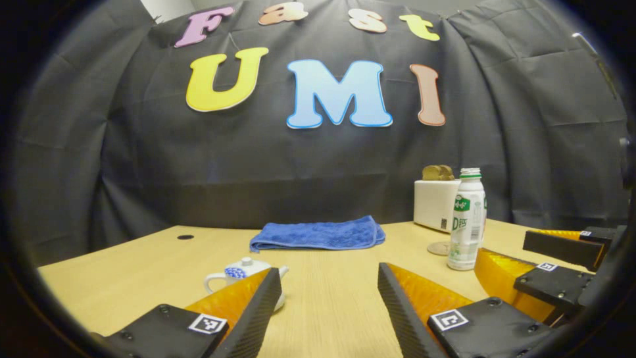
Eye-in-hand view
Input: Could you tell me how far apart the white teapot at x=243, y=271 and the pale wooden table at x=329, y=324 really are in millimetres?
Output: My estimate is 138 millimetres.
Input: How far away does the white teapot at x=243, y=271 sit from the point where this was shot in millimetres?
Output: Looks like 241 millimetres.
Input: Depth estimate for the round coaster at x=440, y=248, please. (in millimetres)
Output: Approximately 418 millimetres.
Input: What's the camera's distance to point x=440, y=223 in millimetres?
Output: Roughly 540 millimetres.
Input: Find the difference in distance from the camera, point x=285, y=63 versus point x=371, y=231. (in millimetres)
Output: I'd say 178 millimetres.
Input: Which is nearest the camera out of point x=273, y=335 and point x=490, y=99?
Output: That's point x=273, y=335.
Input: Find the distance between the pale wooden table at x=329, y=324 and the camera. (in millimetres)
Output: The camera is 210 millimetres from the pale wooden table at x=329, y=324.
